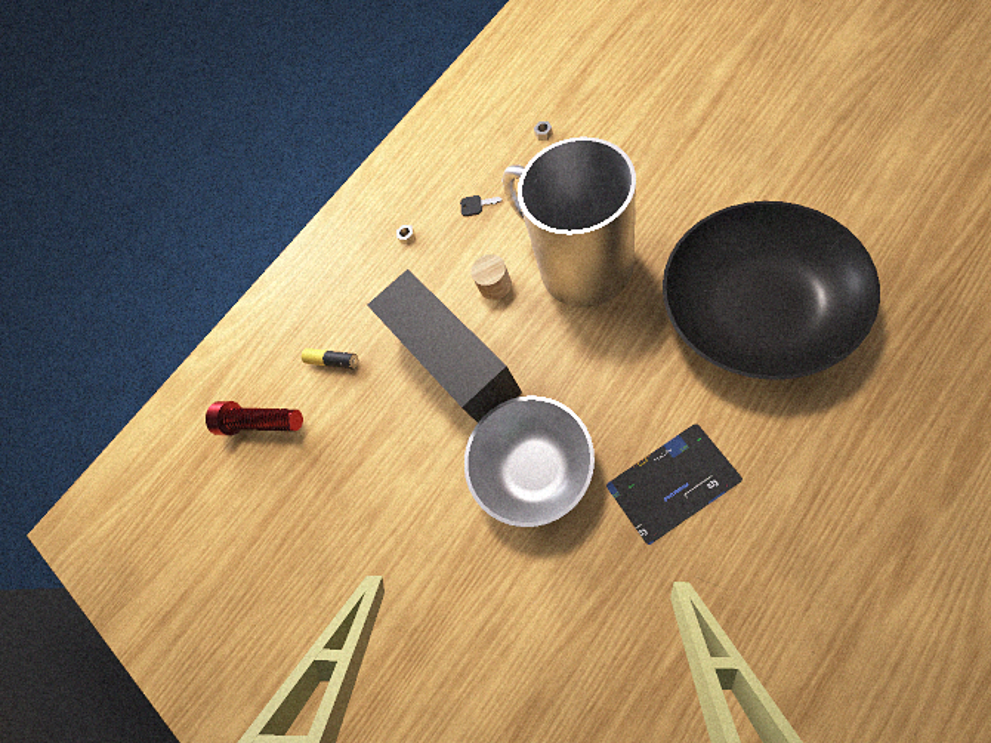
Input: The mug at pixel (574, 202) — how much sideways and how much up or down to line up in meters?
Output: right by 0.035 meters / up by 0.079 meters
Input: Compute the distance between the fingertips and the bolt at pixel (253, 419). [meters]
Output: 0.367 meters
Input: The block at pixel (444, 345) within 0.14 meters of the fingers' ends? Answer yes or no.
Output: no
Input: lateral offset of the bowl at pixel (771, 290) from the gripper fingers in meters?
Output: right by 0.193 meters
